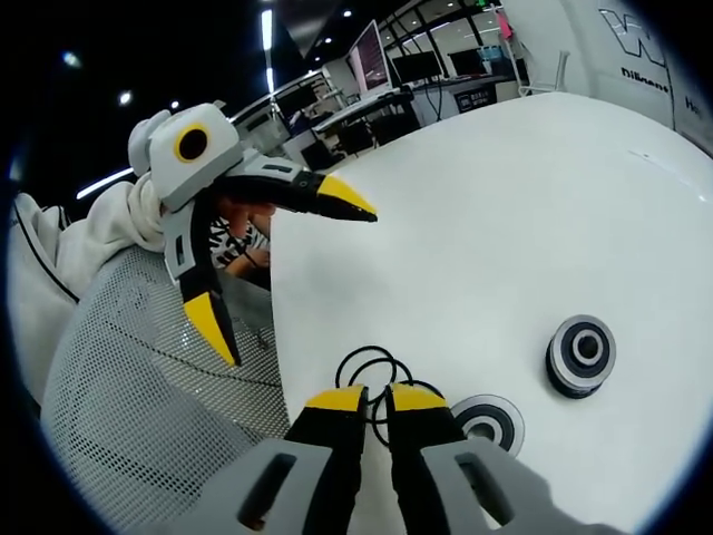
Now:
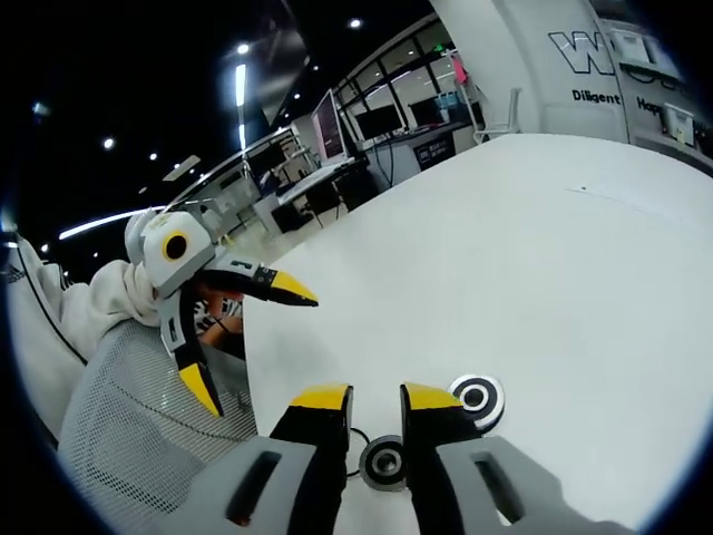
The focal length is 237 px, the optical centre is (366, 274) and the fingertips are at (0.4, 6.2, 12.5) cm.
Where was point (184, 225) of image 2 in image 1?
[205, 117]
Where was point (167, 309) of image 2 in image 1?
[175, 225]
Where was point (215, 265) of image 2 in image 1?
[242, 170]
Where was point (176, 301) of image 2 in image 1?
[188, 215]
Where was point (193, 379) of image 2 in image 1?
[201, 314]
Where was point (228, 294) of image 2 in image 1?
[256, 208]
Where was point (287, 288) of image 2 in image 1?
[339, 195]
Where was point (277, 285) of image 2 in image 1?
[326, 192]
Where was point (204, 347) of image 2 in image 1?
[221, 273]
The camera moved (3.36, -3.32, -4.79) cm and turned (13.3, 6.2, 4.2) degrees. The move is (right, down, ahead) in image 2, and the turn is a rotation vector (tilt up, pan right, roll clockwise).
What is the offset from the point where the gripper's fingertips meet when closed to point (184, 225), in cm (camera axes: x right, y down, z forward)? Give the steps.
Match in image 1: (205, 117)
Lens distortion: too large to triangulate
Depth ≈ 16.8 cm
Right of the camera ≈ -16.9 cm
Down from the camera ≈ -4.5 cm
From the fingertips = (right, down, depth) - fingertips = (-16.9, -4.5, 16.8) - (0.4, 6.2, 12.5) = (-17.3, -10.7, 4.3) cm
Between the fingers? no
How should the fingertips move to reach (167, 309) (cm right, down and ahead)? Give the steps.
Match in image 1: (175, 225)
Lens distortion: too large to triangulate
Depth ≈ 16.7 cm
Right of the camera ≈ -19.3 cm
Down from the camera ≈ 3.4 cm
From the fingertips = (right, down, depth) - fingertips = (-19.3, 3.4, 16.7) - (0.4, 6.2, 12.5) = (-19.7, -2.8, 4.2) cm
Between the fingers? no
